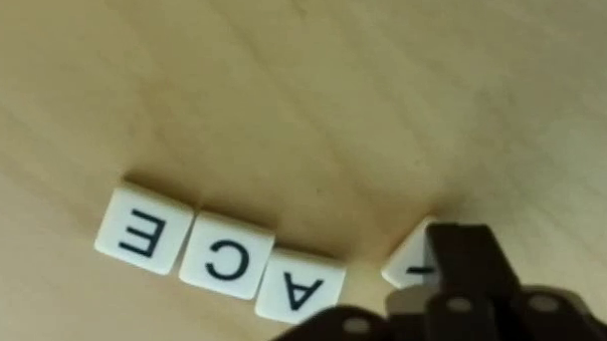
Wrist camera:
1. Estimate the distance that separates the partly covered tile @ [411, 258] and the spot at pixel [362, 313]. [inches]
That's roughly 2.2in.
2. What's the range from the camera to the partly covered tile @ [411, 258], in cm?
I'd say 17.5cm.
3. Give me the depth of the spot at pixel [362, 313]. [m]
Maybe 0.121m.
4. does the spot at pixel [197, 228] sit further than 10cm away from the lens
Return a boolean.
True
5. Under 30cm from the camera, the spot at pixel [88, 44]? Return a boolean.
True
